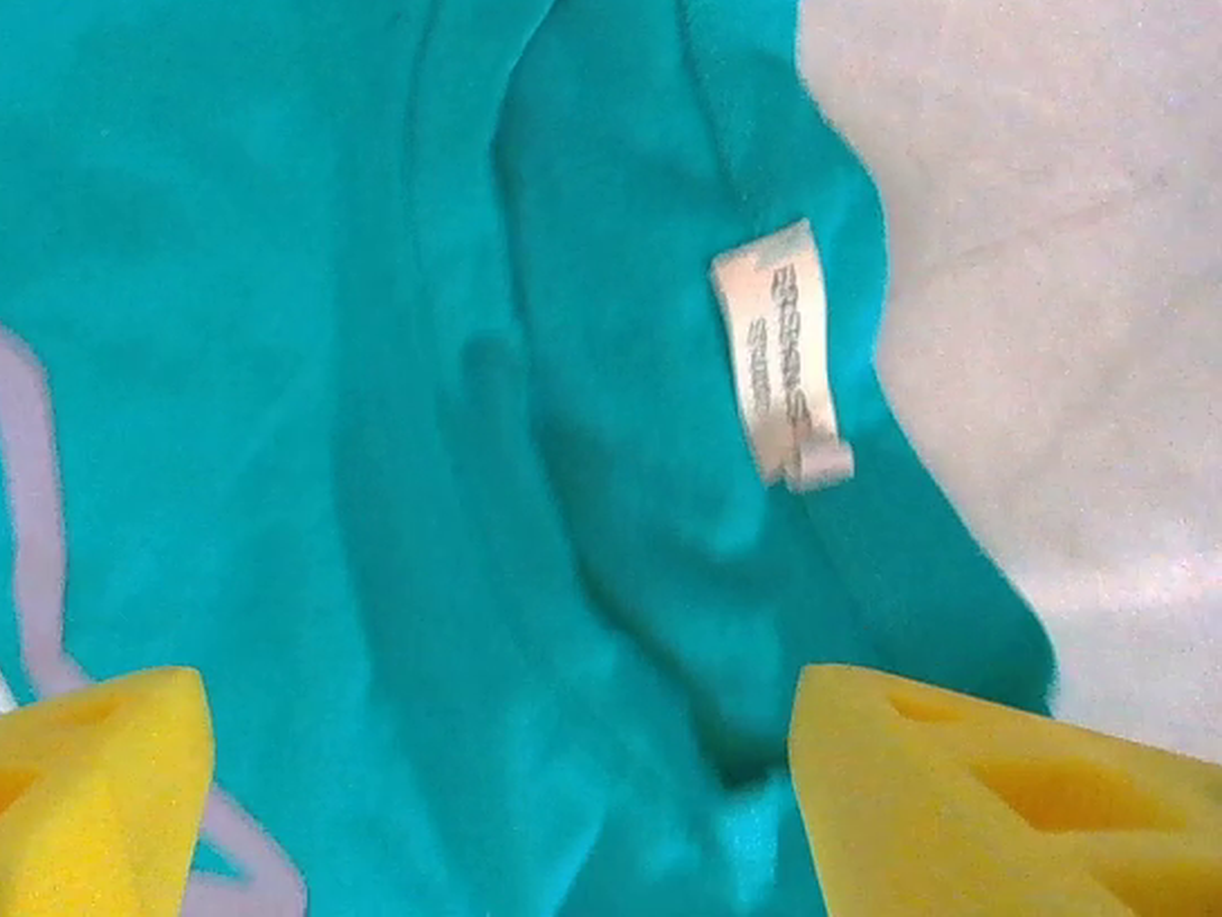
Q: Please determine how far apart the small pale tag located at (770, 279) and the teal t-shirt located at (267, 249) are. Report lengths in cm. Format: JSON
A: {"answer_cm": 8.8}
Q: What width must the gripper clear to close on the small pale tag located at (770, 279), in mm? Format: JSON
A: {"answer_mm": 16}
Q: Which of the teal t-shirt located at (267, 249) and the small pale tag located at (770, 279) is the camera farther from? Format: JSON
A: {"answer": "teal t-shirt"}
